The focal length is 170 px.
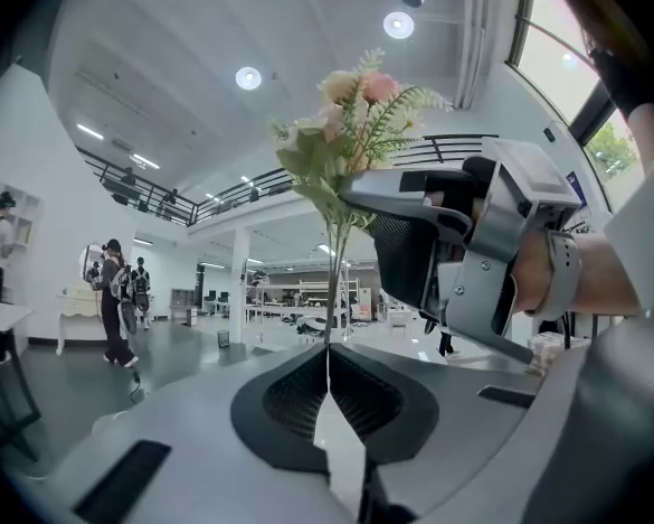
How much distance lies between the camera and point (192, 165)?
4.493 metres

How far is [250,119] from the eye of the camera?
144.72 inches

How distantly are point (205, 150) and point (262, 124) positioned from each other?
2192 millimetres

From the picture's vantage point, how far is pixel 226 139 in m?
4.055

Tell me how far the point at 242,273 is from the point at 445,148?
4.255m

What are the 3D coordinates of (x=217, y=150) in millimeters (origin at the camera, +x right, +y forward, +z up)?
(-3524, 4293, 3608)

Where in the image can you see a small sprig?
(347,106)

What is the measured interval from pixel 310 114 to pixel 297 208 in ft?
9.699

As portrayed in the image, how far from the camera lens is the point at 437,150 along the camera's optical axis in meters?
2.205

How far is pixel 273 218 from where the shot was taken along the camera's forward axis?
9.396 feet

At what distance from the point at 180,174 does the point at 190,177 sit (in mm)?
427

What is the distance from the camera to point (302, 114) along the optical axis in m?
3.523

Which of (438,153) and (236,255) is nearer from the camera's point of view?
(438,153)

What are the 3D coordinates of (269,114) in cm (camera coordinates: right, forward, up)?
(-154.6, 361.7, 403.1)

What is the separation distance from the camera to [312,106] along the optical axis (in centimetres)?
334.6

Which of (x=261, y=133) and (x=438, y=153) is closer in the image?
(x=438, y=153)

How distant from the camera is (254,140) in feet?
13.536
